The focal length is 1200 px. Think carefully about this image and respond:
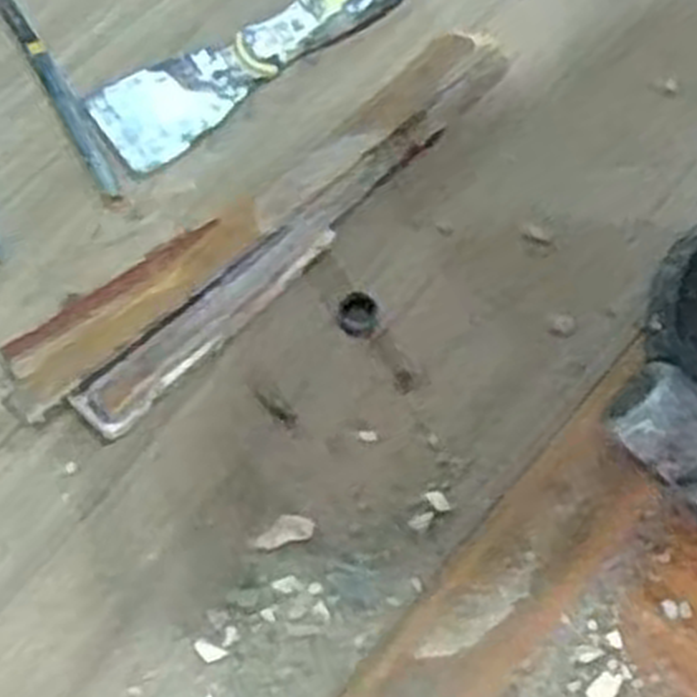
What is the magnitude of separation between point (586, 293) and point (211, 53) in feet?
0.75

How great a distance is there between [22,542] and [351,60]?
0.992ft

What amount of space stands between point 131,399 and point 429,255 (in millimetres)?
160

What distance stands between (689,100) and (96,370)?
1.114 feet

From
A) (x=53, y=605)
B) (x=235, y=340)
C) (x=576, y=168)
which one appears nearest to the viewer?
(x=53, y=605)

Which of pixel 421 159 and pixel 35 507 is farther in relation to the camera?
pixel 421 159

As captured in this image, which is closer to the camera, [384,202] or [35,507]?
[35,507]

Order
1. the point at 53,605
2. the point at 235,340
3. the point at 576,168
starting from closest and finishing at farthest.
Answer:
the point at 53,605 < the point at 235,340 < the point at 576,168

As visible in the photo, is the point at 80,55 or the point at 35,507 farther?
the point at 80,55

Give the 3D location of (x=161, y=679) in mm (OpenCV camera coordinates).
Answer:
(-77, 135, 490)

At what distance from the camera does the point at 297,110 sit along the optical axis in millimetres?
612

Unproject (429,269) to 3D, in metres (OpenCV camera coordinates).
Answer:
(0.038, -0.038, 0.578)

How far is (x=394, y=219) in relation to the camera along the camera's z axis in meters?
0.58

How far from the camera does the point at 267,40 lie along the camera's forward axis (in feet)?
2.02

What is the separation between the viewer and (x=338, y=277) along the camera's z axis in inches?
22.48

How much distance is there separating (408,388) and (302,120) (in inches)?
6.03

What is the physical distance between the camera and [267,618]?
19.81 inches

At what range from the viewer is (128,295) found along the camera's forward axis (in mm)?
551

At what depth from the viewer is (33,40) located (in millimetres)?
620

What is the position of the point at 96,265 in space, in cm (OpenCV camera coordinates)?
(-12.1, -4.0, 56.8)

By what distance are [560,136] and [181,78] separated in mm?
198

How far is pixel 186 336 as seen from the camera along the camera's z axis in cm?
54.4

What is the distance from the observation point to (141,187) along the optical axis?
1.938ft
